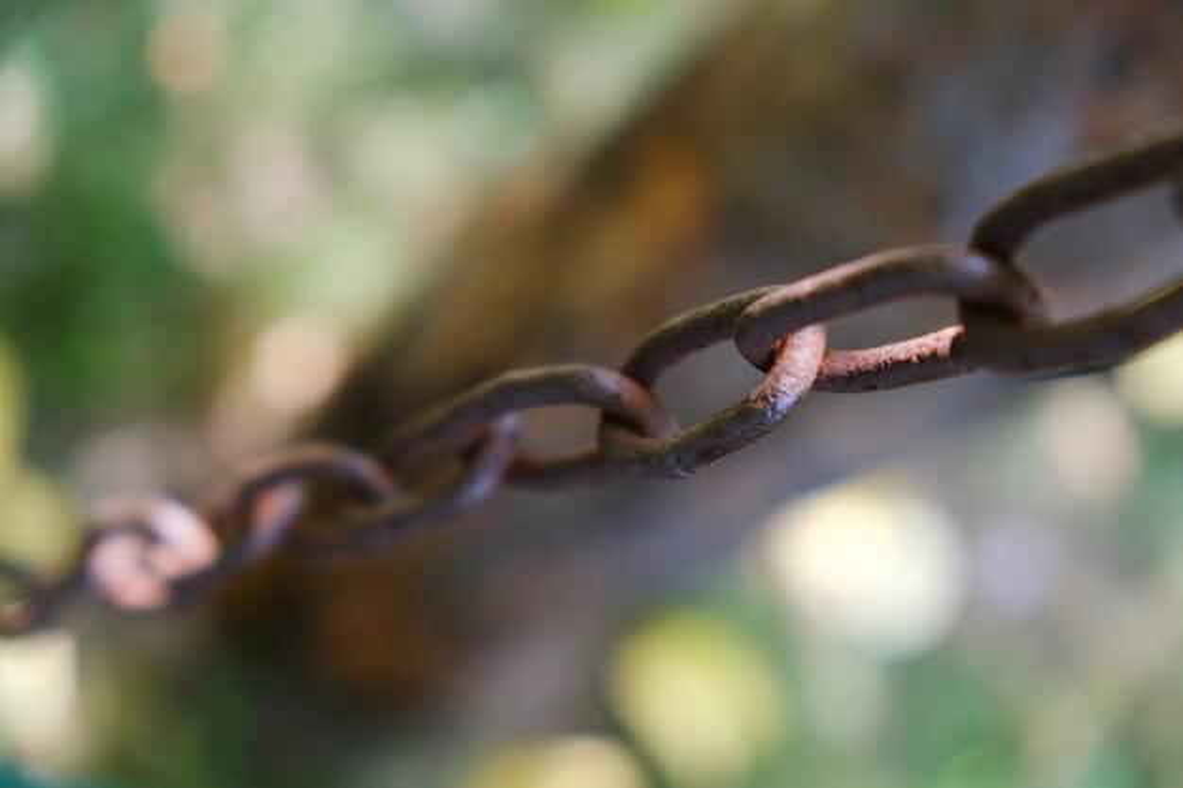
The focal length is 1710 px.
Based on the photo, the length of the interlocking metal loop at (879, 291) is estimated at 4 centimetres.
